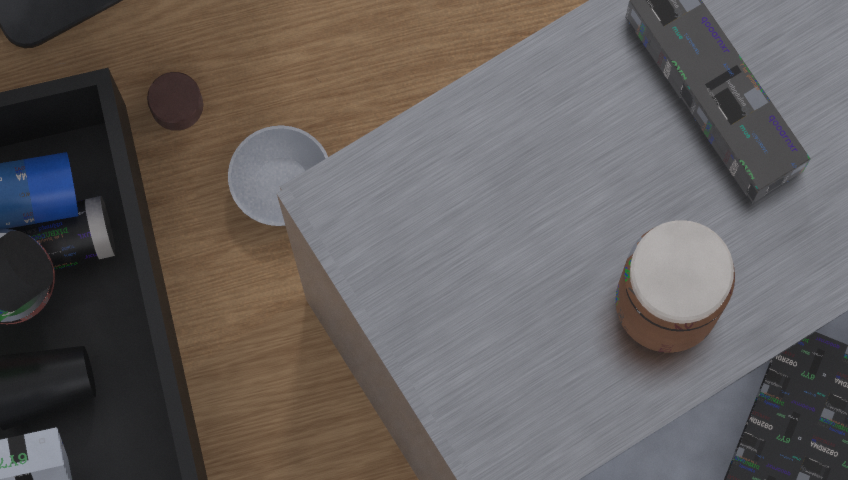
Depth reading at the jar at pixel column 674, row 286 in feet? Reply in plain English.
The jar at pixel column 674, row 286 is at a depth of 5.4 ft.
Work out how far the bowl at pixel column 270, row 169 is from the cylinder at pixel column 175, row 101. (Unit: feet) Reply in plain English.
The segment joining the bowl at pixel column 270, row 169 and the cylinder at pixel column 175, row 101 has a length of 0.4 ft.
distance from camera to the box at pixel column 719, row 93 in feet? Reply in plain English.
The box at pixel column 719, row 93 is at a depth of 5.7 ft.
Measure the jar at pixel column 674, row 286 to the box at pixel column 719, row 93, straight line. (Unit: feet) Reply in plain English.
Measured in 3D, the distance from the jar at pixel column 674, row 286 to the box at pixel column 719, row 93 is 0.6 ft.
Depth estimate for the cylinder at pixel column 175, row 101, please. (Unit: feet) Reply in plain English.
The cylinder at pixel column 175, row 101 is at a depth of 7.2 ft.
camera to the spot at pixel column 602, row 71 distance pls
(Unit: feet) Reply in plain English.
The spot at pixel column 602, row 71 is at a depth of 5.9 ft.
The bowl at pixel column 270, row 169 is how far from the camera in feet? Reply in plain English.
The bowl at pixel column 270, row 169 lies at roughly 7.2 ft from the camera.
